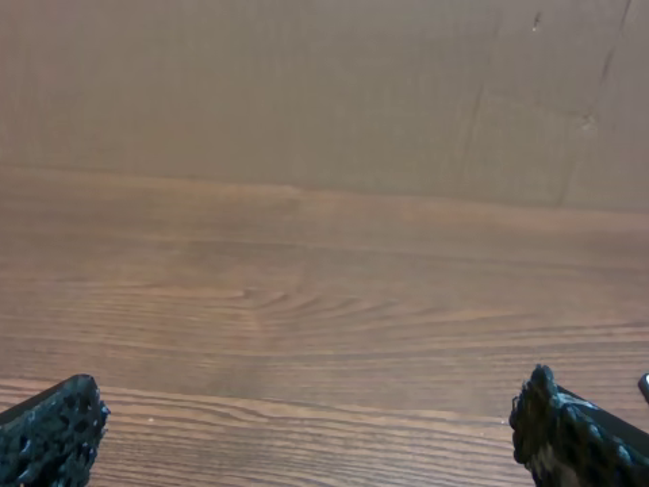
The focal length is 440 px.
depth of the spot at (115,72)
570 millimeters
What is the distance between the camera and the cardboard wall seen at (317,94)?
571 millimeters
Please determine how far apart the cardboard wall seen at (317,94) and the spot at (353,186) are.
137 millimeters
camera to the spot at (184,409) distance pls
290 millimeters
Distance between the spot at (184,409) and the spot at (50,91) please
516 millimeters
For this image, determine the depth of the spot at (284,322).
372 millimeters
